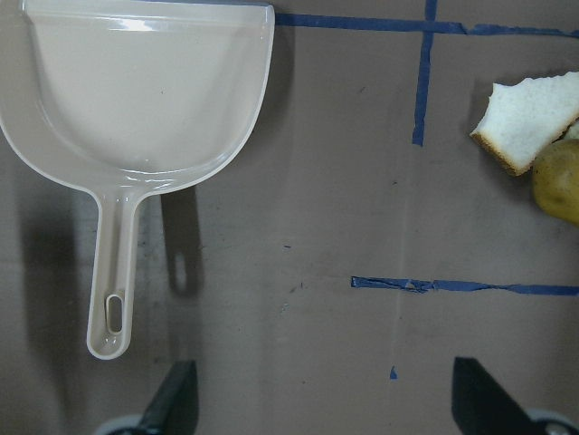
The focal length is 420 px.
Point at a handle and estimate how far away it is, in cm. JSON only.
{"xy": [113, 274], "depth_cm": 33.0}
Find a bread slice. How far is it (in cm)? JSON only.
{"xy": [529, 113], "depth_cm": 37.3}
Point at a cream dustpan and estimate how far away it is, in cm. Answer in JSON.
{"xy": [131, 99], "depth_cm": 38.2}
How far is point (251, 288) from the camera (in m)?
0.413
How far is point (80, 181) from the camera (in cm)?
34.7
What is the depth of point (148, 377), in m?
0.427
